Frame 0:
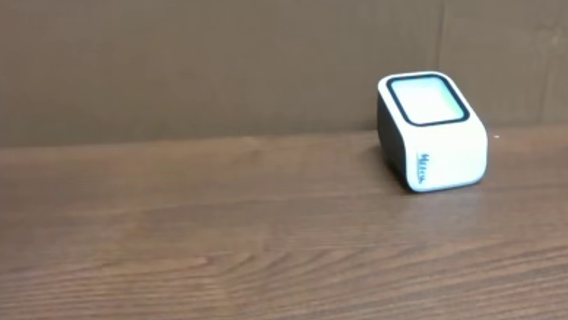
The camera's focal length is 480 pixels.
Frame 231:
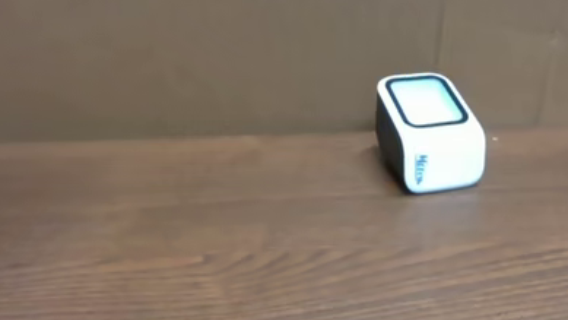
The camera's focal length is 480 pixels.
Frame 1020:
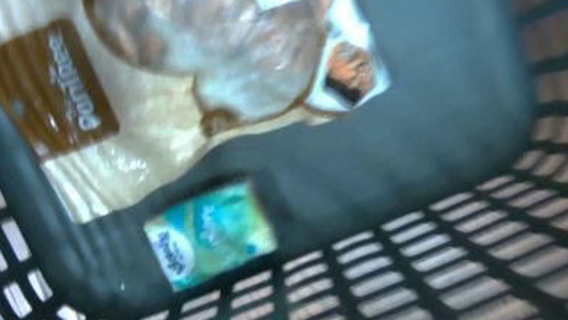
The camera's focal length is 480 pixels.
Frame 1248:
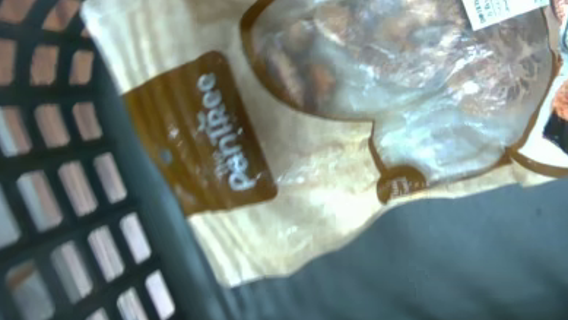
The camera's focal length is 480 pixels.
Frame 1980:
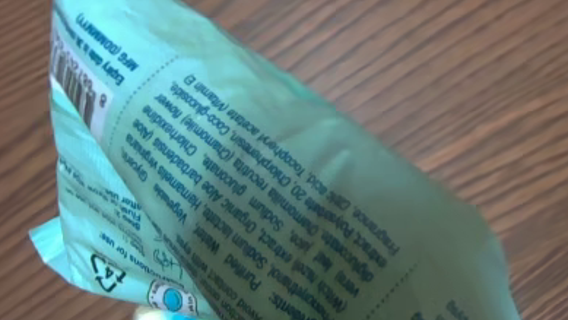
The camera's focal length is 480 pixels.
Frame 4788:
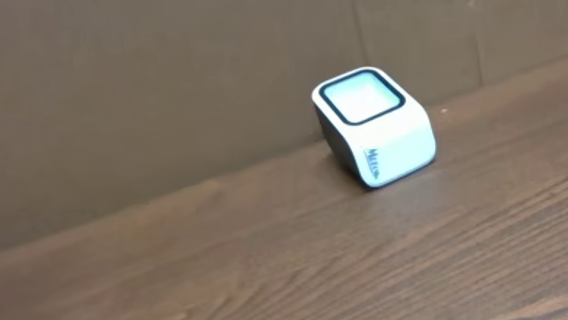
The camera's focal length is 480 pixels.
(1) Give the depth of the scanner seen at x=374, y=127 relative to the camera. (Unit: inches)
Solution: 18.4 inches.
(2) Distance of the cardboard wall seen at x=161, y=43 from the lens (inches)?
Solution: 23.2 inches.
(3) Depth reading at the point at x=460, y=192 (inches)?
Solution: 16.6 inches.
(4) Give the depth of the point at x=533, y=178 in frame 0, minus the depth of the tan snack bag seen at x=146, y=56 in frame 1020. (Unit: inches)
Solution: 7.3 inches.
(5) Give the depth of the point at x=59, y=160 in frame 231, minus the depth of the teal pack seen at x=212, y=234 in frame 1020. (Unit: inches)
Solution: 11.1 inches.
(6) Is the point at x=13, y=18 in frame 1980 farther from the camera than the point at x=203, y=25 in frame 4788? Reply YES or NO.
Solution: NO.
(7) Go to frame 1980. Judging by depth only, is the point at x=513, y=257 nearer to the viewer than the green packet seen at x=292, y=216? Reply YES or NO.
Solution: NO.
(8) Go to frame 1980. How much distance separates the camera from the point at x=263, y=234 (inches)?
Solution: 2.7 inches.
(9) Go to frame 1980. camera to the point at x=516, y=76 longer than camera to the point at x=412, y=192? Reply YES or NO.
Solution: YES.
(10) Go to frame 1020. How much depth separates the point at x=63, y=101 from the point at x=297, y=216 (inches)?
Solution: 1.9 inches.
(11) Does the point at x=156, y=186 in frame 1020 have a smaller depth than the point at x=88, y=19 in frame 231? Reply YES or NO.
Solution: YES.
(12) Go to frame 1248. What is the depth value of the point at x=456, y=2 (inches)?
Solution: 7.8 inches.
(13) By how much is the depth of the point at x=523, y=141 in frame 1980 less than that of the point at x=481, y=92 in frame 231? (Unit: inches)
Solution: 14.7 inches.
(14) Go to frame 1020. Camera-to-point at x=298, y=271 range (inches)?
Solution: 12.4 inches.
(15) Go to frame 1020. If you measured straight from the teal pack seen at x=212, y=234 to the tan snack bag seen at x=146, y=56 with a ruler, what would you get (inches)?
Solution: 4.6 inches.
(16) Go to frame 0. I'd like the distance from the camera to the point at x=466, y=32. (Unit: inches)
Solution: 22.5 inches.
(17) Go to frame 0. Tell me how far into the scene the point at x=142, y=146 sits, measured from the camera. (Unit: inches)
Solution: 24.5 inches.
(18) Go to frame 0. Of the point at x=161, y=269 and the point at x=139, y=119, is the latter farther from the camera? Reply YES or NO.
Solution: YES.
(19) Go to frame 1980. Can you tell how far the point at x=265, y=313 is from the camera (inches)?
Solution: 2.7 inches.
